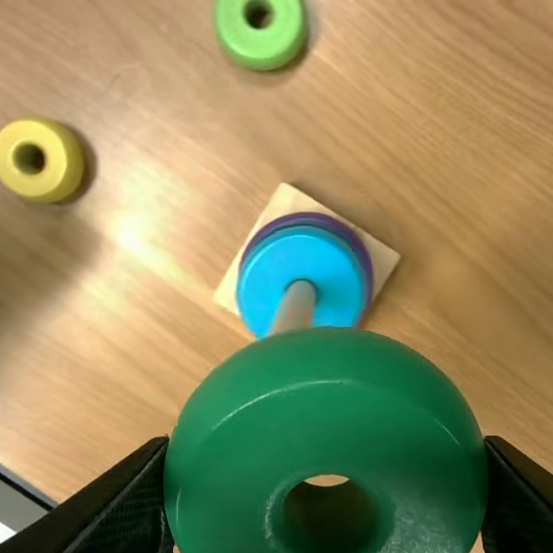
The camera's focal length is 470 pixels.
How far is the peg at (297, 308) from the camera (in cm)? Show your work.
True size ≈ 1.3 cm
Opposite edges: (281, 306), (314, 311)
Size in the image = √((314 − 281)² + (311 − 306)²) = 33 px
Depth = focal length × true size ÷ size in the image = 470 × 1.3 ÷ 33 = 18.5 cm
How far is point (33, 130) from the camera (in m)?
0.266
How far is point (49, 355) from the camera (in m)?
0.308
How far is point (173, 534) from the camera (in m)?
0.082
